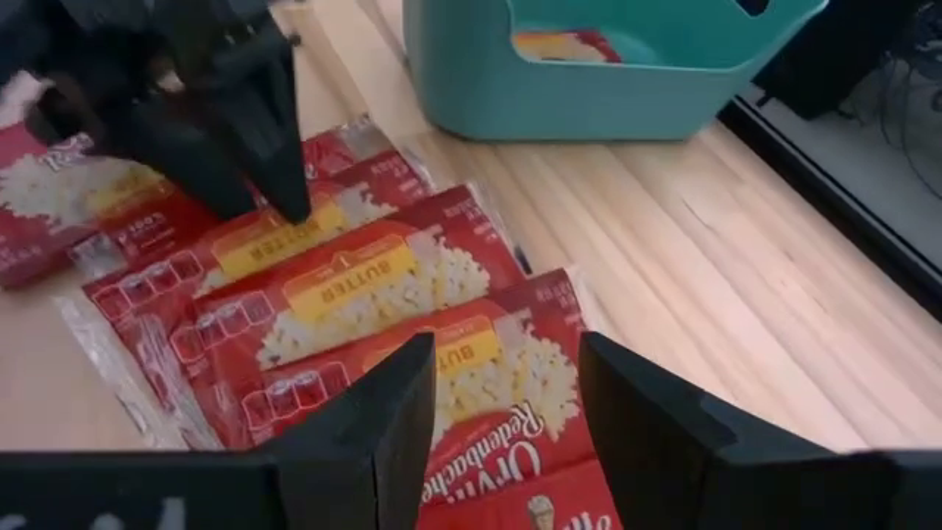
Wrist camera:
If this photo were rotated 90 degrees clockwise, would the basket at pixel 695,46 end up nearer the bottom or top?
Bottom.
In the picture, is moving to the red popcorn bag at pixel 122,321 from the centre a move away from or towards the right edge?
Away from.
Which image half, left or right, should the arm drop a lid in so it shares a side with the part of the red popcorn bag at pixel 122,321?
Left.
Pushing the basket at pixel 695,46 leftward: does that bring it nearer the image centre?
Yes.
